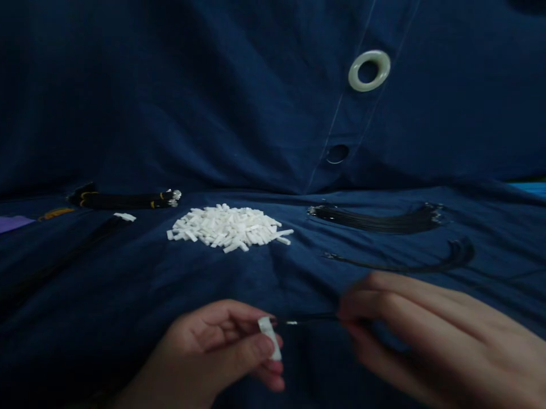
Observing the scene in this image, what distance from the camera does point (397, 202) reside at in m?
0.519

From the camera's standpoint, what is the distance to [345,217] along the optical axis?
43.4 centimetres

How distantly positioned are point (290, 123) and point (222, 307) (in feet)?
1.304

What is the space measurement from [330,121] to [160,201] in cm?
43.1

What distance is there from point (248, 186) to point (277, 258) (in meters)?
0.243

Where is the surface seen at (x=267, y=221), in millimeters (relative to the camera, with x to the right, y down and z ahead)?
(-12, 46, 366)

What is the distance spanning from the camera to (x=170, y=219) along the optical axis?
35.5 cm

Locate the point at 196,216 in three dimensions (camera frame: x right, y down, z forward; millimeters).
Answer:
(-159, 34, 356)

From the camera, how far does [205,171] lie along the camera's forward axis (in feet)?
1.324

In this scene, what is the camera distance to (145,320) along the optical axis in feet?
0.567

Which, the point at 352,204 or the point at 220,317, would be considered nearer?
the point at 220,317

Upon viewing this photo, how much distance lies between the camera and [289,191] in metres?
0.456

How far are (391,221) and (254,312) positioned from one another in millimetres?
400

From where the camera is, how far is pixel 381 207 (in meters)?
0.488

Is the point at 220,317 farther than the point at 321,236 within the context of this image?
No

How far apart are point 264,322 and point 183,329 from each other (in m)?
0.064

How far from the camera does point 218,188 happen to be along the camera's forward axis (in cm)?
45.1

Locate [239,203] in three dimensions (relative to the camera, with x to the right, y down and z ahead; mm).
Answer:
(-85, -2, 440)

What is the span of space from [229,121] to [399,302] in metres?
0.395

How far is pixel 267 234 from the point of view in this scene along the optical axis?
1.081 feet

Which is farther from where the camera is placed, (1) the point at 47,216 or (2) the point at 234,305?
(1) the point at 47,216
